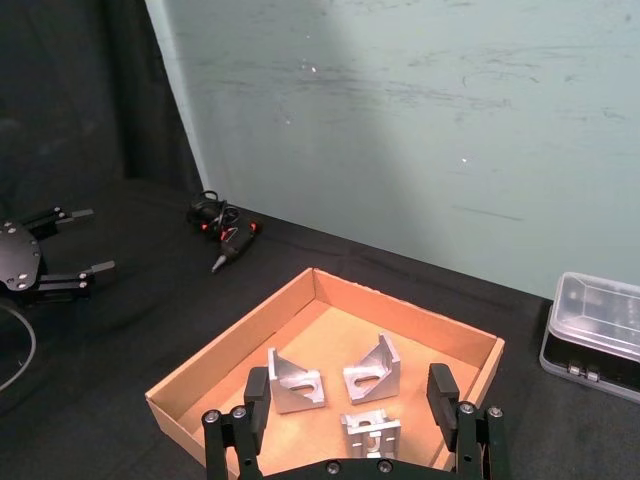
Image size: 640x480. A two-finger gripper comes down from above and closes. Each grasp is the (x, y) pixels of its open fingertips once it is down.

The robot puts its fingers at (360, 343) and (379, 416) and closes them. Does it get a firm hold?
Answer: Yes

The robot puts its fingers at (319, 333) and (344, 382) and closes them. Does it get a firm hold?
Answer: No

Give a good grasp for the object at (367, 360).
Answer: [[368, 348], [381, 404]]

